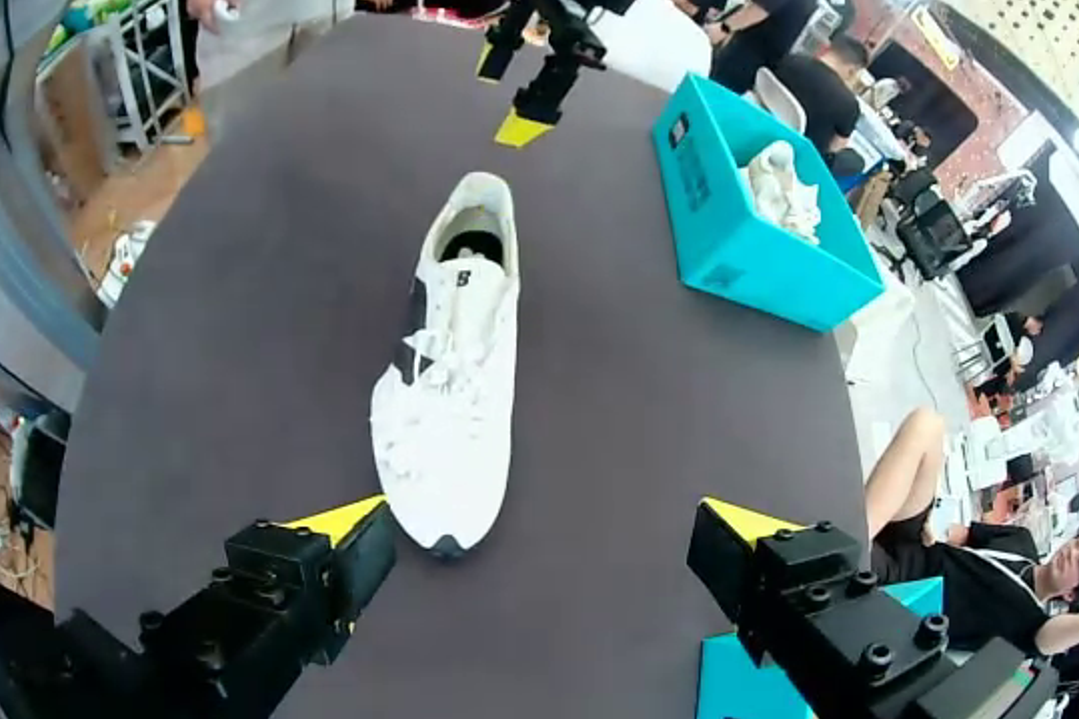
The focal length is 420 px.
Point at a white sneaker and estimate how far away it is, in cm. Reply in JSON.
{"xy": [443, 399], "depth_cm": 27.8}
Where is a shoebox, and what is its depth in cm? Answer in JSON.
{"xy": [741, 259], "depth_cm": 45.0}
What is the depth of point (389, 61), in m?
0.55
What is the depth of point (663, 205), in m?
0.57
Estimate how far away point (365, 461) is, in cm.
30.7
